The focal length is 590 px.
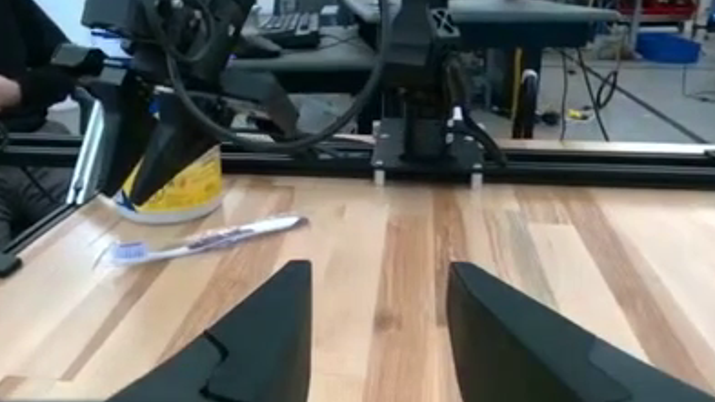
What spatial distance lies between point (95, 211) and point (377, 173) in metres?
0.302

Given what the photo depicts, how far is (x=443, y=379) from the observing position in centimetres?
36.2

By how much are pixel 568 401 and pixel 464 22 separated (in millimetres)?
1087

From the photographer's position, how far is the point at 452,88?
0.640 metres

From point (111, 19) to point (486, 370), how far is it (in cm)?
34.1

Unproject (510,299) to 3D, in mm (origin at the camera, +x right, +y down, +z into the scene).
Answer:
(22, 14, 88)

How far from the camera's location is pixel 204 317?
416 mm

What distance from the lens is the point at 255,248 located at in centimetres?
51.6

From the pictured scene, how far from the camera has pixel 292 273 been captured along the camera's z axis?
0.098 m

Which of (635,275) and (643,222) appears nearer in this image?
(635,275)

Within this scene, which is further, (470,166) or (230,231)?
(470,166)

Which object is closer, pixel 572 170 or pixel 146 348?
pixel 146 348

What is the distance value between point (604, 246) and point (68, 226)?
49.6cm

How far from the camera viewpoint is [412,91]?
662 mm

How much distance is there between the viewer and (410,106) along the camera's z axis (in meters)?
0.672

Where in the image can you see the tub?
[175,182]

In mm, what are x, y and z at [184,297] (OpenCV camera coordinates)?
(-131, 73, 441)

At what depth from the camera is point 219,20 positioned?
396 millimetres
